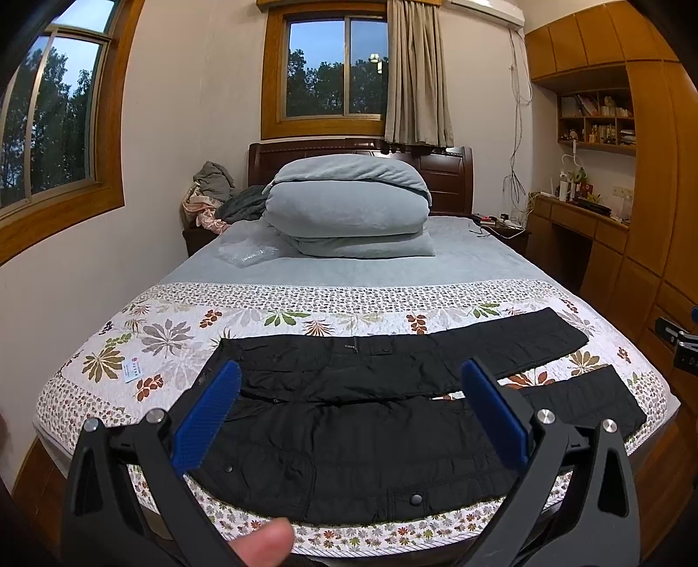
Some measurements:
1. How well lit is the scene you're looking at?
Fairly well lit indoors, with dark corners.
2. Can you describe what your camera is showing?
It shows a bedroom where a pair of black trousers is laid out across the bed, with my gripper's jaws in the foreground.
3. Which one is closer to the lens, the white tag at (133, 370) or the plastic bag at (248, 253), in this image?
The white tag
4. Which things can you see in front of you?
I can see a bed with a floral cover, black trousers, a folded grey duvet, a clear plastic bag, windows, a curtain and wooden cabinets.
